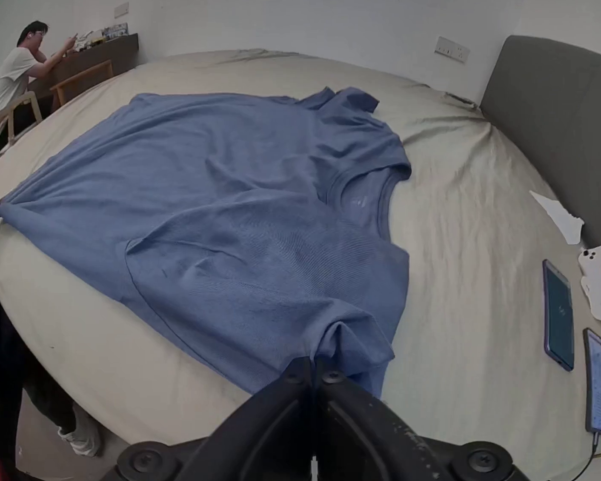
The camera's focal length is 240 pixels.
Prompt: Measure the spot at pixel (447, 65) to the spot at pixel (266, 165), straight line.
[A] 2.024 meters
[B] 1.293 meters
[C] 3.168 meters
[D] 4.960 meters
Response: B

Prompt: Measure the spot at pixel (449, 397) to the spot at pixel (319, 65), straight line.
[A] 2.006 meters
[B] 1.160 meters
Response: B

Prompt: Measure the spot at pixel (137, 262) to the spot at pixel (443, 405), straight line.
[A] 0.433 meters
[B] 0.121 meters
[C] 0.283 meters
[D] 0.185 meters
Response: C

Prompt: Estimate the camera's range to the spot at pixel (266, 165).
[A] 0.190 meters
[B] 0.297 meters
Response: B

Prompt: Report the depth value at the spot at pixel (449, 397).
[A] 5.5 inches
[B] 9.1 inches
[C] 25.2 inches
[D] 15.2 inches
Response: A

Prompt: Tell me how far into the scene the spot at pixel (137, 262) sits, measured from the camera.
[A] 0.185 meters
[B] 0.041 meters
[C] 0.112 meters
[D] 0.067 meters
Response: A

